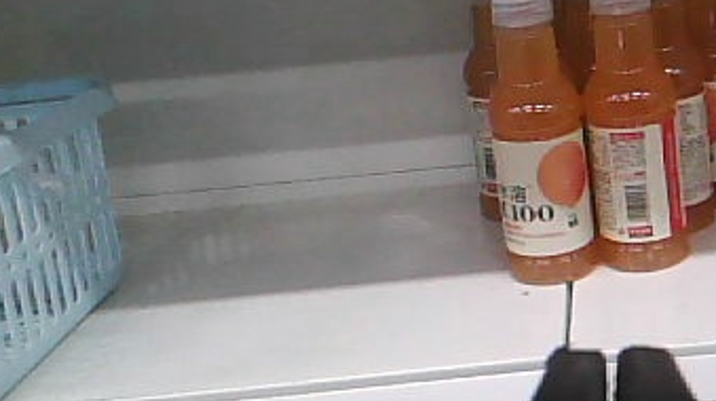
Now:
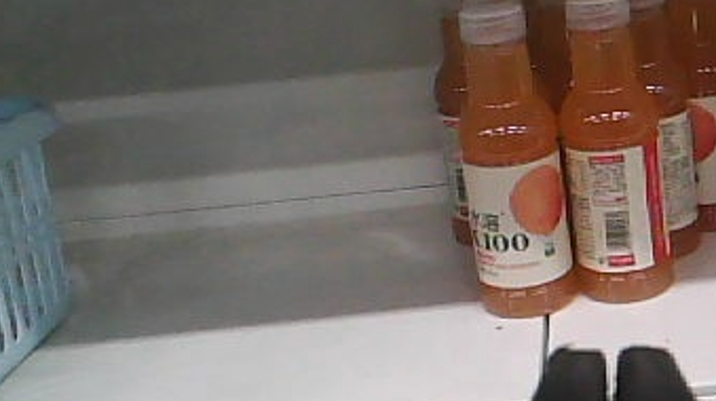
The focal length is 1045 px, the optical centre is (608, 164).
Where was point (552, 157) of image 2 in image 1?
[576, 134]
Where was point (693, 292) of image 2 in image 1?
[708, 262]
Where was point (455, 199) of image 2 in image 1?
[482, 177]
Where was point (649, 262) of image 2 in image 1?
[666, 234]
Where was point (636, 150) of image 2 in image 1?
[655, 128]
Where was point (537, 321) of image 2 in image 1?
[561, 288]
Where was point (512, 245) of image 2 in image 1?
[538, 216]
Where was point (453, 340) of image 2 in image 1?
[482, 305]
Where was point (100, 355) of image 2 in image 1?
[154, 317]
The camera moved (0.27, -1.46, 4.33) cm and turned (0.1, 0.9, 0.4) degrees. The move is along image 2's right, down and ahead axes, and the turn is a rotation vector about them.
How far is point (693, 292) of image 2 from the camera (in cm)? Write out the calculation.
Match in image 1: (708, 262)
Lens distortion: small
With the camera's turn undone = (708, 262) rotated by (-0.1, -0.9, -0.4) degrees = (692, 263)
Disparity in y = 263 - 292 = -29 px
Pixels from centre = 263 - 164 = 99 px
Depth = (focal length * move down - pixels from centre * move ahead) / disparity = (1045 * (-1.46) - 99 * 4.33) / (-29) = (-1525.7 - 428.67) / (-29) = -1954.37 / (-29) = 67.4 cm
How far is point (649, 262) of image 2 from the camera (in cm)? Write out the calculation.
Match in image 1: (666, 234)
Lens distortion: small
With the camera's turn undone = (666, 234) rotated by (-0.1, -0.9, -0.4) degrees = (650, 235)
Disparity in y = 235 - 262 = -27 px
Pixels from centre = 235 - 164 = 71 px
Depth = (focal length * move down - pixels from centre * move ahead) / disparity = (1045 * (-1.46) - 71 * 4.33) / (-27) = (-1525.7 - 307.43) / (-27) = -1833.13 / (-27) = 67.9 cm
